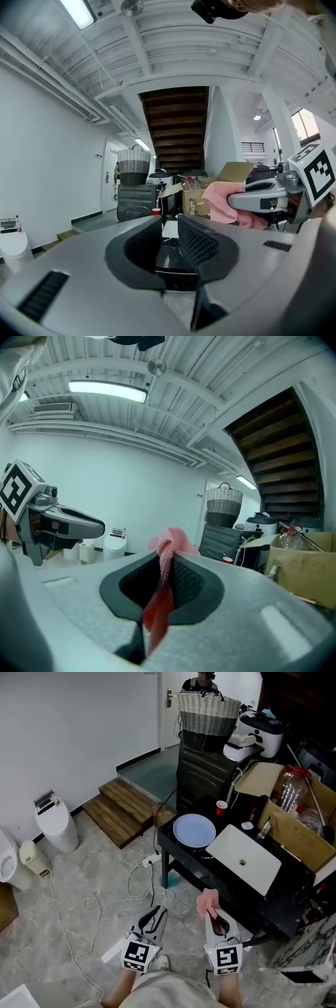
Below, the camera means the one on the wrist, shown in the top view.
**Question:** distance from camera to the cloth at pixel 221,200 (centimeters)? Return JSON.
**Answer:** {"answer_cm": 17.2}

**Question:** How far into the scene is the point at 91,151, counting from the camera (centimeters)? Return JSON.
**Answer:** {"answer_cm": 199.4}

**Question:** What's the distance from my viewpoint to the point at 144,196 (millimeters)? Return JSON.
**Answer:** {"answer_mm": 1116}

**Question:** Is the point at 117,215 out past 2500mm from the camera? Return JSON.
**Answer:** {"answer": false}

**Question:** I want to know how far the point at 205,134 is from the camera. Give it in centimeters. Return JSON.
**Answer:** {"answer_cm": 218.2}

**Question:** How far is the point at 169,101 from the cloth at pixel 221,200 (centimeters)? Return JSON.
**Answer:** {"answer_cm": 208.7}

